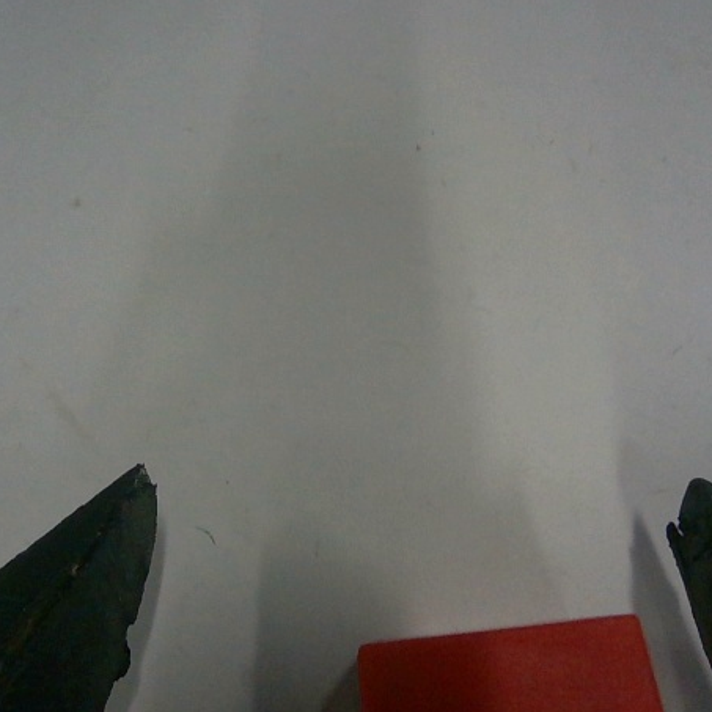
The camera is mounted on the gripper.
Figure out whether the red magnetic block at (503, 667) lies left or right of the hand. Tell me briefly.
Measured against the claw, the red magnetic block at (503, 667) lies right.
